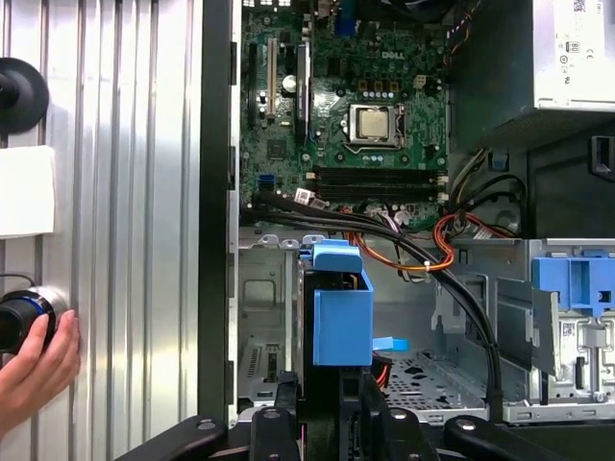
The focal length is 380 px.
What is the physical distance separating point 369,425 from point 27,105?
482 mm

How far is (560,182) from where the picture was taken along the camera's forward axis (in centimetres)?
40.2

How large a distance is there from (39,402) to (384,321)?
0.38 m

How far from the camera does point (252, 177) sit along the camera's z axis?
418mm

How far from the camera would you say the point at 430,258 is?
35.8 cm

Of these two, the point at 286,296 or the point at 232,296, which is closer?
the point at 232,296

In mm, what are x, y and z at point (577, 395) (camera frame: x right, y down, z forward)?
(211, 126, 295)

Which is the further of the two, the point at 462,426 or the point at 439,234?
the point at 439,234

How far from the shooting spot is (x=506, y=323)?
32.1 centimetres

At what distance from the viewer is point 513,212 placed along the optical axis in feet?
1.48

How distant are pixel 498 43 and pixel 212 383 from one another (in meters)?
0.38

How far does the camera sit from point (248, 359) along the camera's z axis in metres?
0.37

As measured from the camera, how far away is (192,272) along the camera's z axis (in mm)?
426

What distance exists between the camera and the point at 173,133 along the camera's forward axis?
16.92 inches

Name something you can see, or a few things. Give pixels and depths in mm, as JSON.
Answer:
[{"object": "dark knob", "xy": [14, 322], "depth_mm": 370}]

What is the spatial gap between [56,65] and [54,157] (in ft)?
0.34

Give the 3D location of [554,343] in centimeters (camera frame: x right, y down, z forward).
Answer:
(17.2, 7.5, 26.1)
